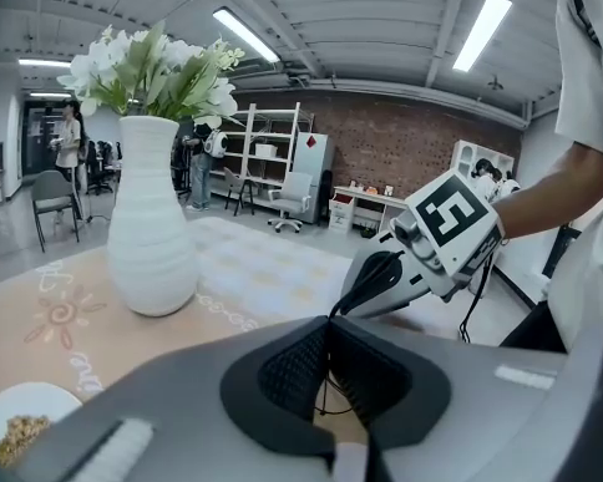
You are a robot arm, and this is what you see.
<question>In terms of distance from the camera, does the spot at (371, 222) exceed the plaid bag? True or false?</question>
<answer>not visible</answer>
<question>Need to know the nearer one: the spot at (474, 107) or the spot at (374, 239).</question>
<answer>the spot at (374, 239)</answer>
